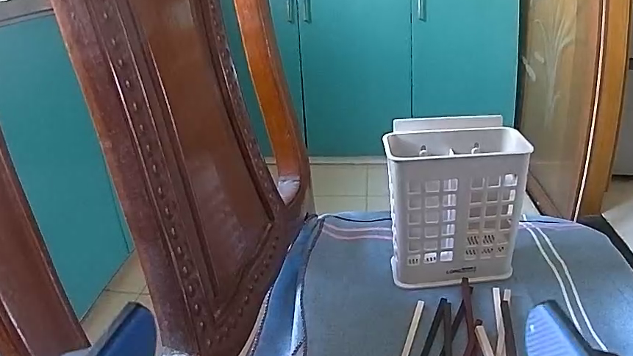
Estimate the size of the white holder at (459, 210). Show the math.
Actual span ~ 18.5 cm
Edge pixels: (455, 118), (468, 282)
Apparent span = sqrt((468 - 455)**2 + (282 - 118)**2) = 165 px
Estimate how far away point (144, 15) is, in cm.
27.1
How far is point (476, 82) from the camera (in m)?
1.689
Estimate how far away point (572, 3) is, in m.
1.140
